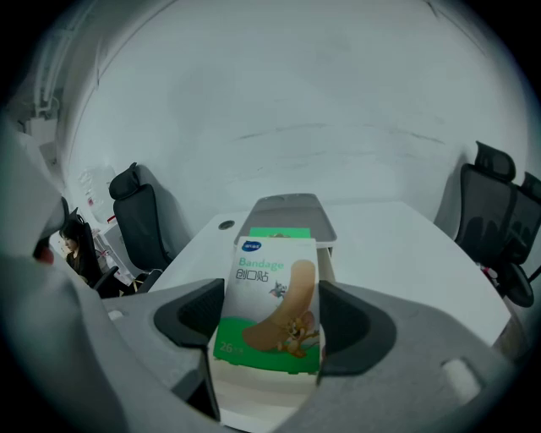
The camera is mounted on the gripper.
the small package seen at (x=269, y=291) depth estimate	8.2 centimeters
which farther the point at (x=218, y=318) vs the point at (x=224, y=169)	the point at (x=224, y=169)
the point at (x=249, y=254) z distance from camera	9.9 centimeters
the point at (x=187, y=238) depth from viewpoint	74.6 centimeters
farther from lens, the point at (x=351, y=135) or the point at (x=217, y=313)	the point at (x=351, y=135)
